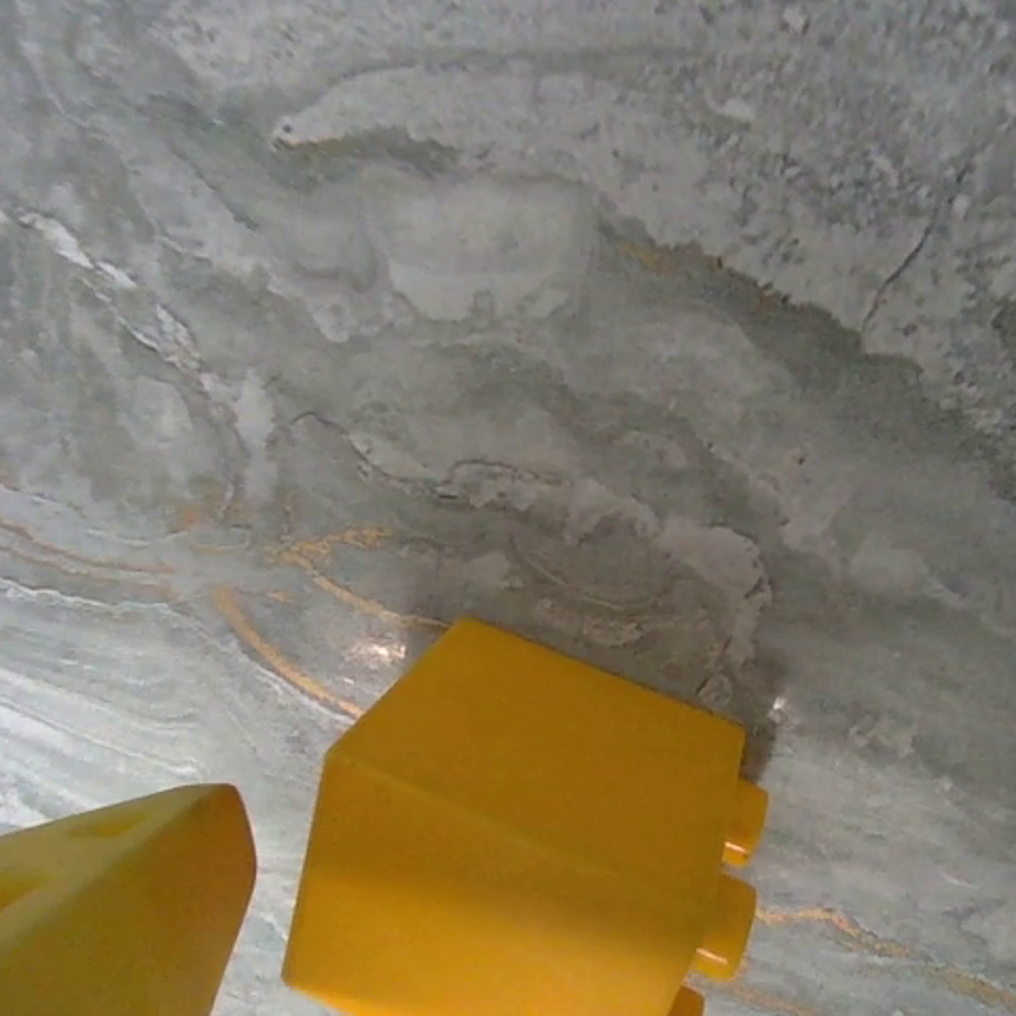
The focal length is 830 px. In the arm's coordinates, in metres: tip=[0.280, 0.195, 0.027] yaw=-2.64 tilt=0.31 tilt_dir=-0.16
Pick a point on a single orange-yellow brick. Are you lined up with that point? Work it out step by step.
Single orange-yellow brick: at (523, 847)
Going straight down, the gripper lands at: (640, 821)
Error right in the image ≈ -0.006 m
Error up in the image ≈ 0.010 m (as if seen from straight overhead; perspective puts the point's pixel below the landing spot)
Image right, in the arm's axes = (cos(yaw), sin(yaw)) = (cos(-2.64), sin(-2.64)) = (-0.877, -0.481)
Image up, in the arm's axes = (-sin(yaw), cos(yaw)) = (0.481, -0.877)
Move = error right × image right + error up × image up = -0.006 × (-0.877, -0.481) + 0.010 × (0.481, -0.877) = (0.010, -0.006) m
Target = tip + move = (0.280, 0.195) + (0.010, -0.006) = (0.290, 0.189) m
Distance to move = √(0.010² + (-0.006)²) = 0.012 m
Lined up (within 0.02 m)? 0.012 < 0.02, so yes
